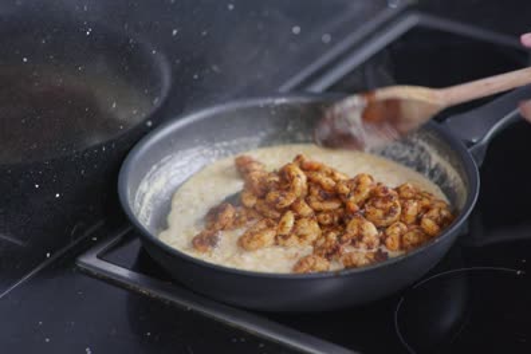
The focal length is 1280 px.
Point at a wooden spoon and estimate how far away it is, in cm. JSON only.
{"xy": [424, 105], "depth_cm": 94.5}
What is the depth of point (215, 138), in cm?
108.1
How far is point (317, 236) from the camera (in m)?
0.962
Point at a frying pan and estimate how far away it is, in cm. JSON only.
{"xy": [295, 126], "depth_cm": 110.0}
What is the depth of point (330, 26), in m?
1.258
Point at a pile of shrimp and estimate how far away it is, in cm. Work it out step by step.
Pixel: (323, 213)
Endpoints: (211, 211), (452, 219)
Size in the image = √((452 - 211)² + (219 - 211)²) = 241 px
Real size ≈ 18.4 cm
Distance from the camera = focal length × real size / size in the image = 1280 × 18.4 / 241 = 97.7 cm
